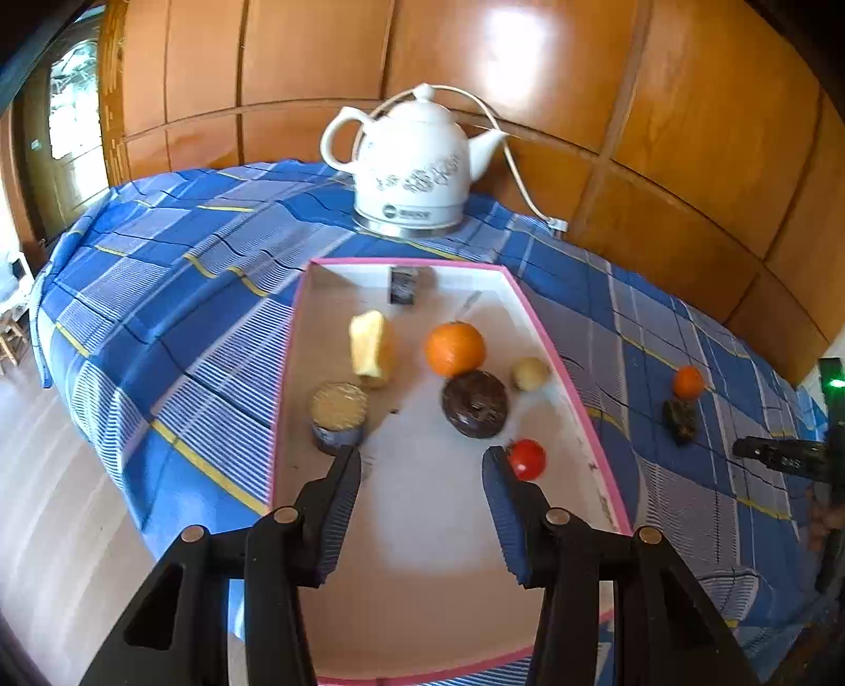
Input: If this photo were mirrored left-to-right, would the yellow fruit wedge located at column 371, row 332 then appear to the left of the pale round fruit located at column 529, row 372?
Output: no
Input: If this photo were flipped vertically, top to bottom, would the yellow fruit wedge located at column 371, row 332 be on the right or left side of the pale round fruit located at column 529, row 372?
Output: left
